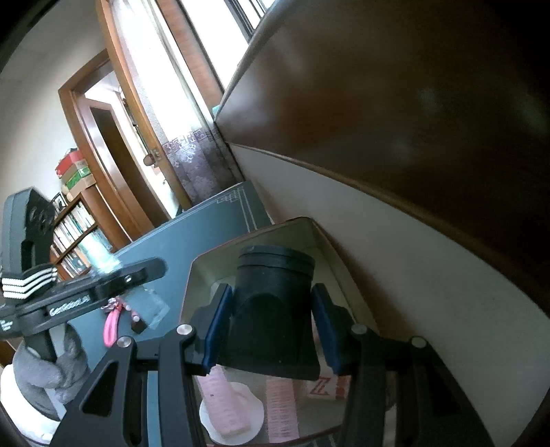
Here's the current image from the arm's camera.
Query: Find the depth of the point at (166,71).
(A) 540.1 centimetres
(B) 59.1 centimetres
(C) 258.4 centimetres
(D) 123.6 centimetres
Result: (B) 59.1 centimetres
Query: Estimate how far the white disc seen at (256,411) lies from the point at (166,71) in the physical scene.
(A) 102.3 centimetres
(B) 70.2 centimetres
(C) 149.0 centimetres
Result: (A) 102.3 centimetres
Query: How far is the white disc seen at (256,411) from me, looking through this camera?
(A) 13.0 centimetres
(B) 26.3 centimetres
(C) 53.3 centimetres
Result: (A) 13.0 centimetres
Query: Could you tell me how far apart the point at (160,106) and the point at (313,357) really are?
(A) 180.4 centimetres
(B) 364.2 centimetres
(C) 89.3 centimetres
Result: (C) 89.3 centimetres
